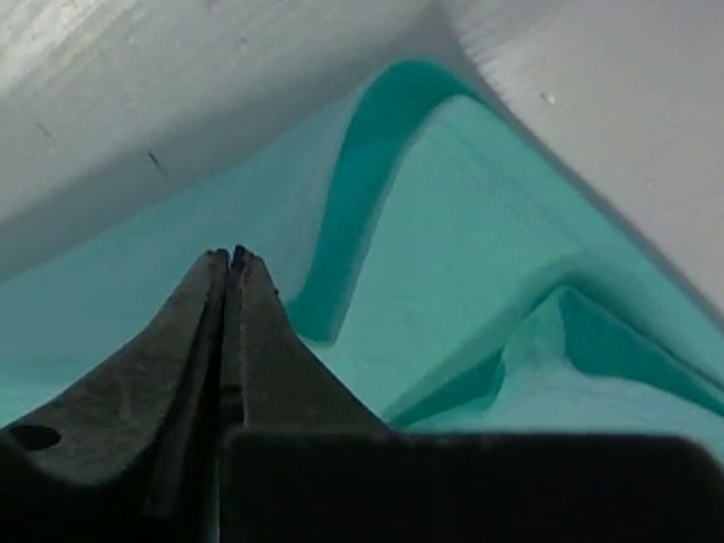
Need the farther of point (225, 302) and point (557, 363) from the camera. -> Point (557, 363)
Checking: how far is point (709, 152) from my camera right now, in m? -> Approx. 0.231 m
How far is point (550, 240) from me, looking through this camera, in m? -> Approx. 0.252 m
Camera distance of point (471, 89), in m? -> Approx. 0.228 m
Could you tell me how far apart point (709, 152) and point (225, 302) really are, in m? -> Approx. 0.157 m
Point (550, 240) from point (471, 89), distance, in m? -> Approx. 0.051 m
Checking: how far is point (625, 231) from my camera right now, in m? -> Approx. 0.249 m
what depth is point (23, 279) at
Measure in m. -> Approx. 0.293 m
